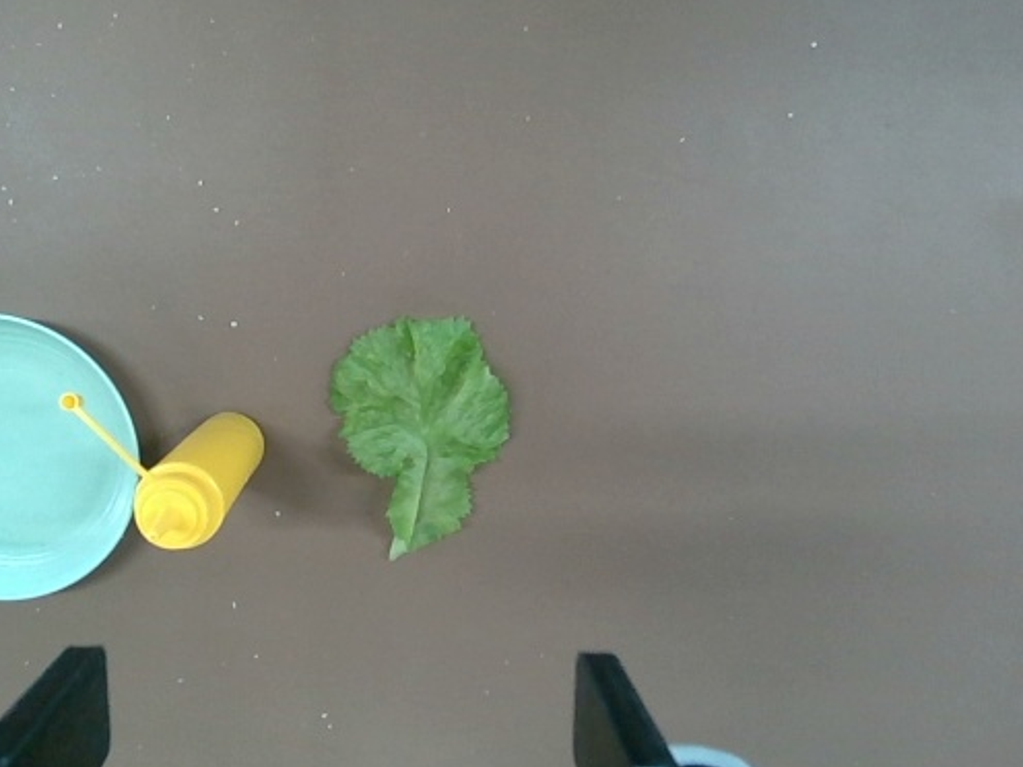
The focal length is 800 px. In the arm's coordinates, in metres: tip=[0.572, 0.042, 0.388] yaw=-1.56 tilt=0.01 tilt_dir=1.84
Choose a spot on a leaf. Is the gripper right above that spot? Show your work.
Leaf: at (421, 403)
Going straight down, the gripper lands at: (386, 402)
Error right in the picture ~ 0.024 m
Error up in the picture ~ 0.000 m
Picture right, in the arm's axes = (cos(yaw), sin(yaw)) = (cos(-1.56), sin(-1.56)) = (0.011, -1.000)
Picture up, in the arm's axes = (-sin(yaw), cos(yaw)) = (1.000, 0.011)
Move = error right * picture right + error up * picture up = 0.024 * (0.011, -1.000) + 0.000 * (1.000, 0.011) = (0.000, -0.024) m
Target = tip + move = (0.572, 0.042) + (0.000, -0.024) = (0.572, 0.018) m
Distance to move = sqrt(0.000**2 + (-0.024)**2) = 0.024 m
Lined up (within 0.02 m)? 0.024 >= 0.02, so no
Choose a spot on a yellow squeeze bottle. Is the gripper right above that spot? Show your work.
Yellow squeeze bottle: at (192, 489)
Going straight down, the gripper lands at: (386, 402)
Error right in the picture ~ -0.096 m
Error up in the picture ~ -0.023 m
Picture right, in the arm's axes = (cos(yaw), sin(yaw)) = (cos(-1.56), sin(-1.56)) = (0.011, -1.000)
Picture up, in the arm's axes = (-sin(yaw), cos(yaw)) = (1.000, 0.011)
Move = error right * picture right + error up * picture up = -0.096 * (0.011, -1.000) + (-0.023) * (1.000, 0.011) = (-0.024, 0.096) m
Target = tip + move = (0.572, 0.042) + (-0.024, 0.096) = (0.548, 0.138) m
Distance to move = sqrt((-0.024)**2 + 0.096**2) = 0.099 m
Lined up (within 0.02 m)? 0.099 >= 0.02, so no
